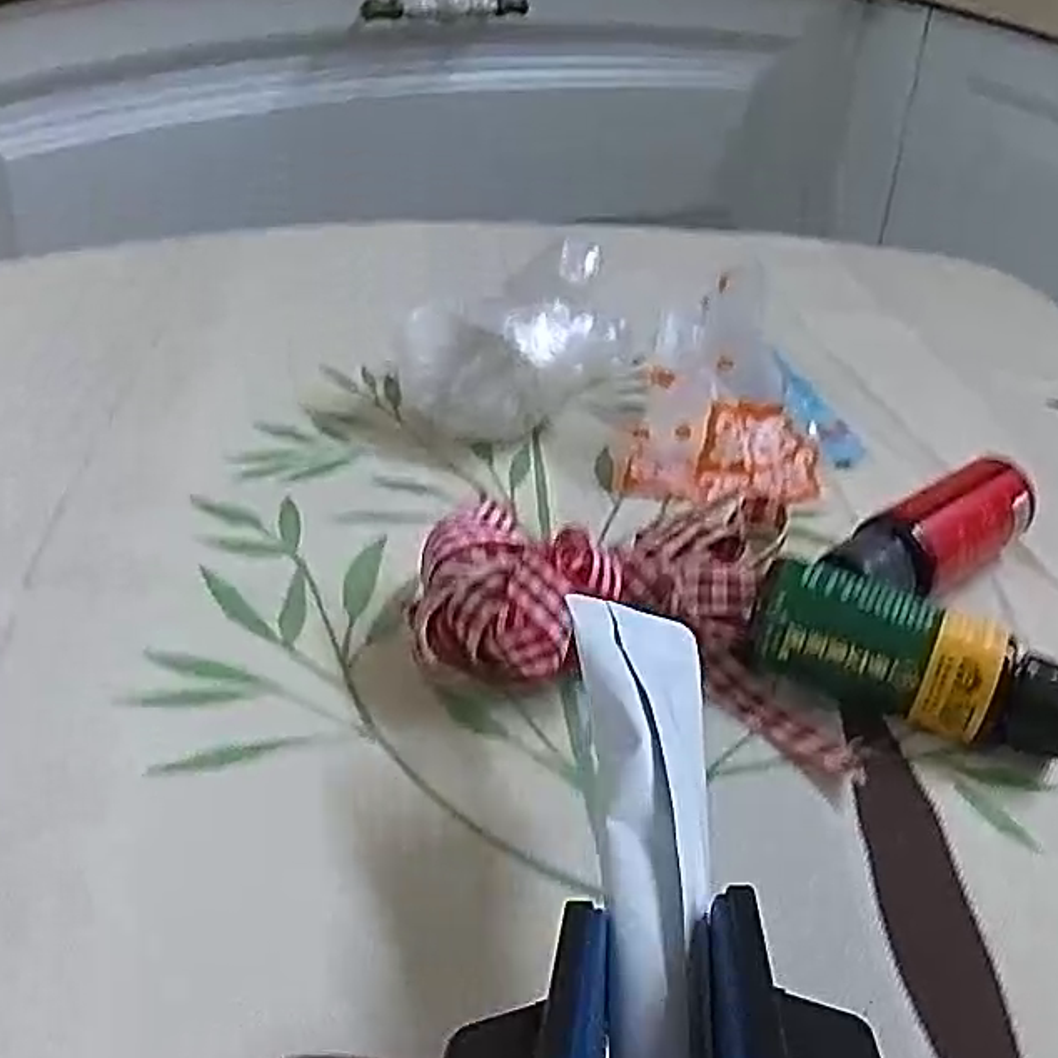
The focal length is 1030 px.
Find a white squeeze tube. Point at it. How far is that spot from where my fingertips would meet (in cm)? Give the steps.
Where the fingertips would meet: pixel (654, 947), depth ≈ 13.1 cm
White squeeze tube: pixel (638, 663), depth ≈ 14.7 cm
Ahead = object depth − fingertip depth = 14.7 − 13.1 = 1.6 cm
Right of the fingertips ≈ -0.2 cm
Down from the fingertips ≈ -3.7 cm
Total distance = √(ahead² + right² + down²) = √(1.6² + (-0.2)² + (-3.7)²) = 4.0 cm
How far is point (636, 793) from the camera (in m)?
0.13
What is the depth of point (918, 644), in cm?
19.4
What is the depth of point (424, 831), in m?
0.17
